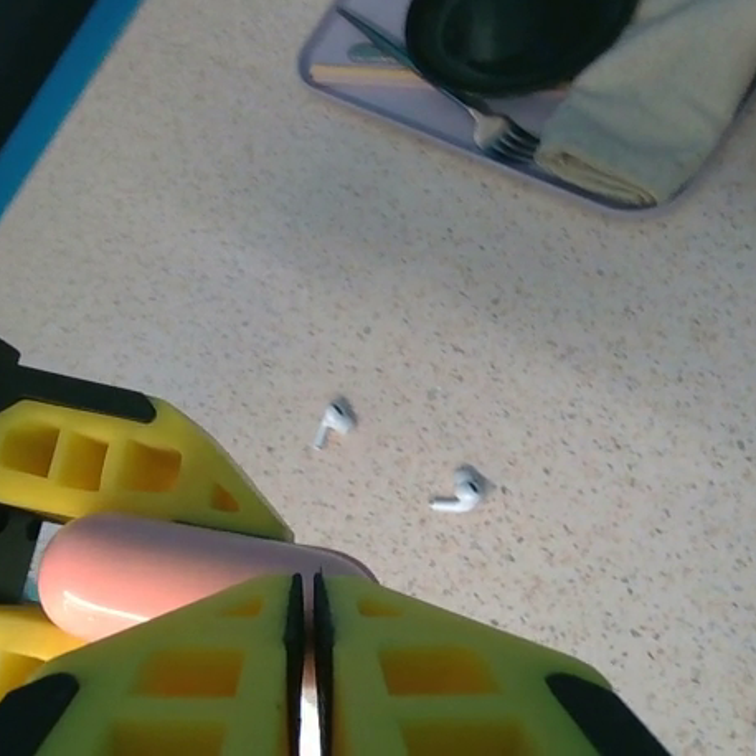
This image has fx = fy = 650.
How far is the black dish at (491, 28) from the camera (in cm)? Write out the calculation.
Real span ≈ 14.1 cm
Edges: (405, 29), (621, 29)
Apparent span = 621 − 405 = 216 px
Depth = focal length × real span ÷ apparent span = 650 × 14.1 ÷ 216 = 42.4 cm
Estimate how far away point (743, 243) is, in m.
0.362
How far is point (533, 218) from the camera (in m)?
0.414
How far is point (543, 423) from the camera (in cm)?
37.9
